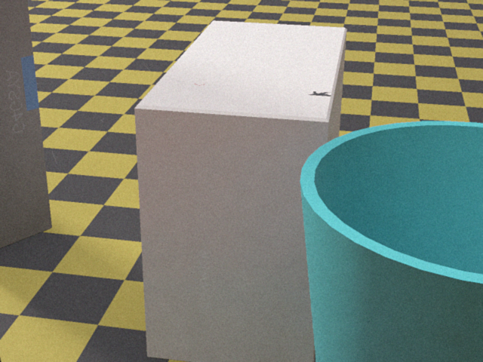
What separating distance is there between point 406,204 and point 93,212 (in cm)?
19.1

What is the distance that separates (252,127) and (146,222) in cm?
4.7

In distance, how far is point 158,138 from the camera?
0.221 meters

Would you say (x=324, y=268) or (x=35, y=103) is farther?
(x=35, y=103)

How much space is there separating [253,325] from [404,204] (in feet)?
0.235

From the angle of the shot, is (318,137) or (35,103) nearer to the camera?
(318,137)

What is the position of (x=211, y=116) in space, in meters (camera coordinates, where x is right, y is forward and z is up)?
(-0.009, 0.215, 0.018)

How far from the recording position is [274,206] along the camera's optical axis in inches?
8.81

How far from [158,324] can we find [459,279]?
5.58 inches

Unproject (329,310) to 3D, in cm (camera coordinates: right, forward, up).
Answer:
(1.8, 15.6, -2.7)

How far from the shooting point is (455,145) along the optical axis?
0.195m

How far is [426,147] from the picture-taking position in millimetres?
195

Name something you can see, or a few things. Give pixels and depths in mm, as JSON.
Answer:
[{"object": "box", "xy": [234, 191], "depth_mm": 224}]

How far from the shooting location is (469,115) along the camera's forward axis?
0.479m

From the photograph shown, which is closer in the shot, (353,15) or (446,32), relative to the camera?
(446,32)

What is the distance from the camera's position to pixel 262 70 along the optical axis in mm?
251

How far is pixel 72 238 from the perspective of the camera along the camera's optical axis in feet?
1.083

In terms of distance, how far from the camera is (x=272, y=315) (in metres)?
0.240
